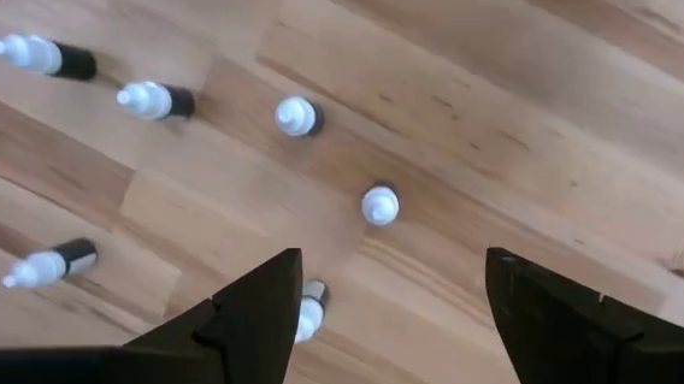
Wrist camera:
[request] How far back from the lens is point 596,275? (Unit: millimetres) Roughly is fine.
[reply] I'd estimate 200 mm.
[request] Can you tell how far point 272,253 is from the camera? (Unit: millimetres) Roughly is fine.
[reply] Close to 227 mm.
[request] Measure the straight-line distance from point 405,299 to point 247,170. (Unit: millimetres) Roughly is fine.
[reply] Approximately 115 mm.
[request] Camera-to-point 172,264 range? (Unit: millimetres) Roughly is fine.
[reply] 238 mm.
